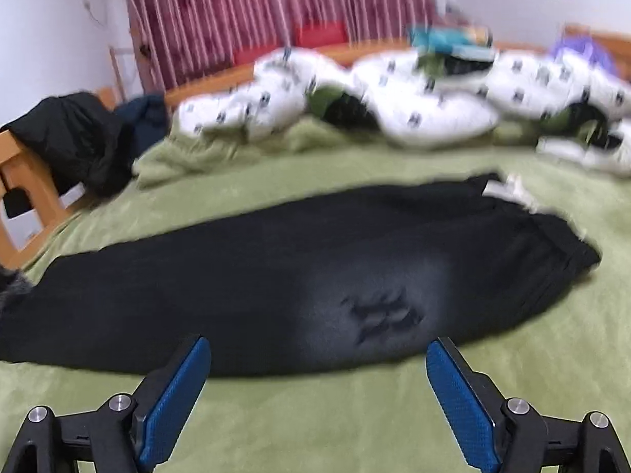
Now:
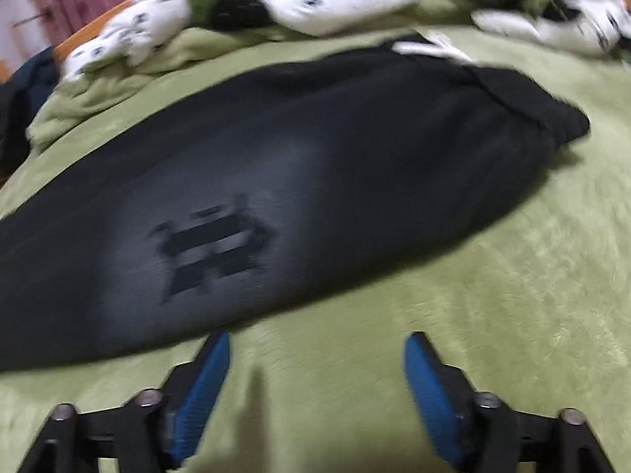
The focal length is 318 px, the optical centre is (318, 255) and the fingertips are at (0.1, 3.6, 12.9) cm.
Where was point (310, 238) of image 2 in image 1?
[442, 319]
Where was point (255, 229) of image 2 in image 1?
[411, 311]
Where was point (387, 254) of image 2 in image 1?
[481, 329]
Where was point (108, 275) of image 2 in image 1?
[309, 321]
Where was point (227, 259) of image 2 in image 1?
[395, 326]
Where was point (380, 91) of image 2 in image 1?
[478, 229]
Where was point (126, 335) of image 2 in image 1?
[325, 361]
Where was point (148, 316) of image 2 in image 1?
[343, 352]
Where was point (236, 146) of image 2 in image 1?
[392, 253]
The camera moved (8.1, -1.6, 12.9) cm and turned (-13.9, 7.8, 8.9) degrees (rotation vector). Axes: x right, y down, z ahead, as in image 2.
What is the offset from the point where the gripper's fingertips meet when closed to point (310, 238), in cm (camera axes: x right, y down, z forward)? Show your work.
Same point in image 1: (442, 319)
Lens distortion: too large to triangulate
Depth ≈ 15.2 cm
Right of the camera = (x - centre x) × depth / focal length = (310 - 318) × 15.2 / 318 = -0.4 cm
Down from the camera = (y - centre y) × depth / focal length = (238 - 255) × 15.2 / 318 = -0.8 cm
Offset = (right, down, depth) - fingertips = (-0.4, -0.8, 15.2) - (0.1, 3.6, 12.9) = (-0.5, -4.4, 2.3) cm
Would closing now pinch that exact spot? no
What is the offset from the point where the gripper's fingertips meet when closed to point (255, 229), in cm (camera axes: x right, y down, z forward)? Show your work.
Same point in image 1: (411, 311)
Lens distortion: too large to triangulate
Depth ≈ 15.9 cm
Right of the camera = (x - centre x) × depth / focal length = (255 - 318) × 15.9 / 318 = -3.2 cm
Down from the camera = (y - centre y) × depth / focal length = (229 - 255) × 15.9 / 318 = -1.3 cm
Offset = (right, down, depth) - fingertips = (-3.2, -1.3, 15.9) - (0.1, 3.6, 12.9) = (-3.3, -4.9, 3.0) cm
Would closing now pinch that exact spot? no
